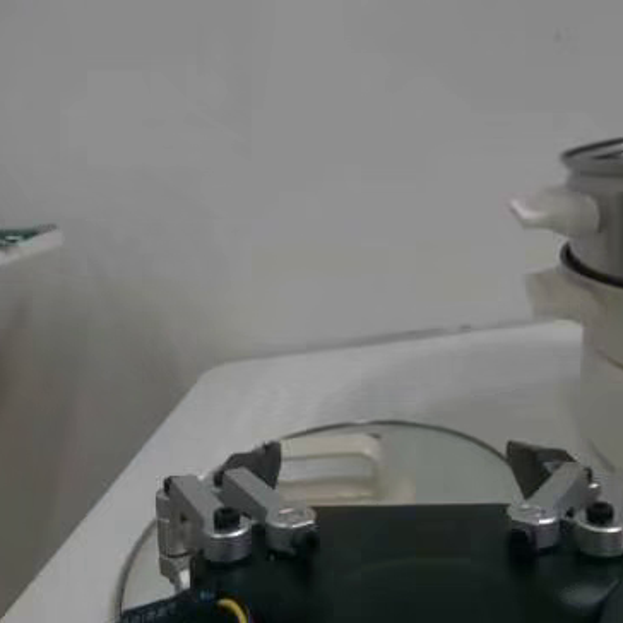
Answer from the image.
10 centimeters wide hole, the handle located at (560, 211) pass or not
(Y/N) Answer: Y
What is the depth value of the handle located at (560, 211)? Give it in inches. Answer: 13.6 inches
